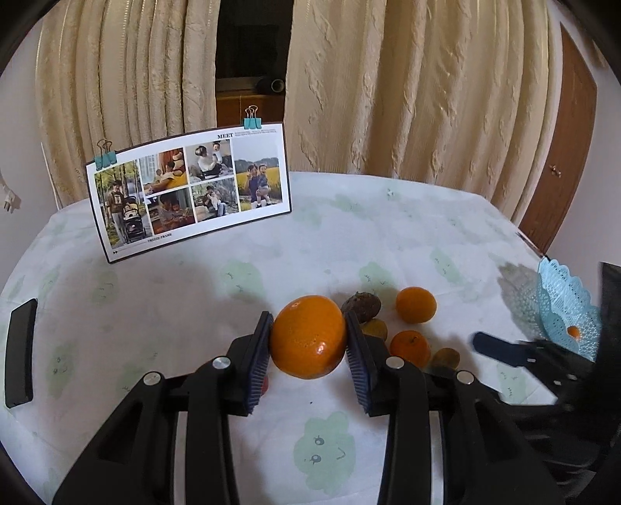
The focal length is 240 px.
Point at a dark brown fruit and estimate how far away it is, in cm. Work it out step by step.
Position in the image: (365, 304)
Endpoints: (351, 296), (373, 317)
Size in the image = √((373 − 351)² + (317 − 296)²) = 30 px
Real size ≈ 2.8 cm
Depth = focal length × real size / size in the image = 240 × 2.8 / 30 = 22.4 cm
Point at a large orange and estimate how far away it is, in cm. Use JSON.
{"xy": [309, 335], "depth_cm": 9.5}
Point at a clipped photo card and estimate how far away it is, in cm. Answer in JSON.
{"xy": [171, 190], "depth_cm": 26.9}
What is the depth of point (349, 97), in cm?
50.7
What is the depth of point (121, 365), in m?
0.155
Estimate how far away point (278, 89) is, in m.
0.543
